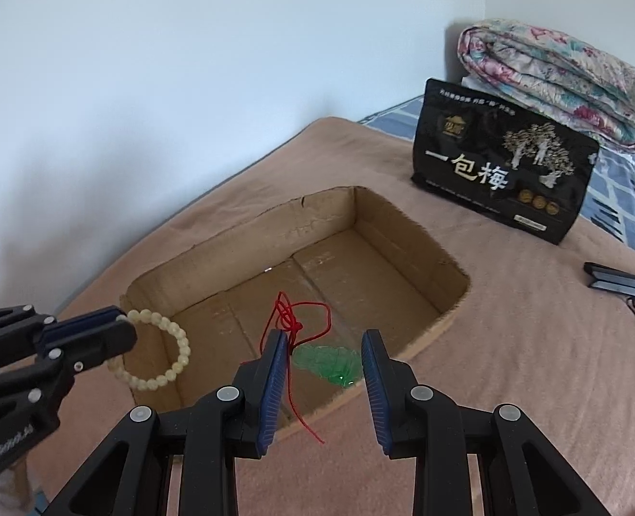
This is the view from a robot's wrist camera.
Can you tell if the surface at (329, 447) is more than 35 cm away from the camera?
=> Nope.
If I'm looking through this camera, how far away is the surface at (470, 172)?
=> Around 31.9 cm.
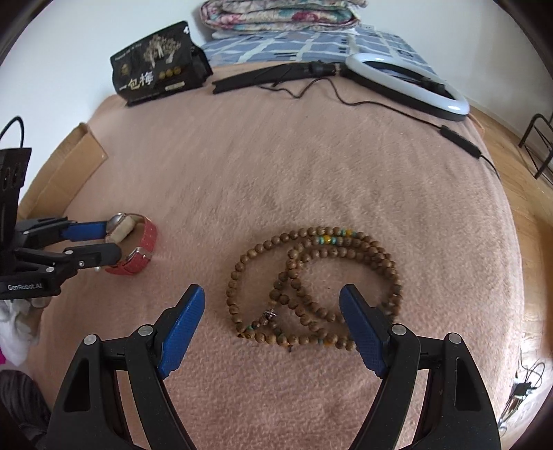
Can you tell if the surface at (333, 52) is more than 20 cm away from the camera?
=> Yep.
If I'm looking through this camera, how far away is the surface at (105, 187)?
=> Around 22.4 cm.
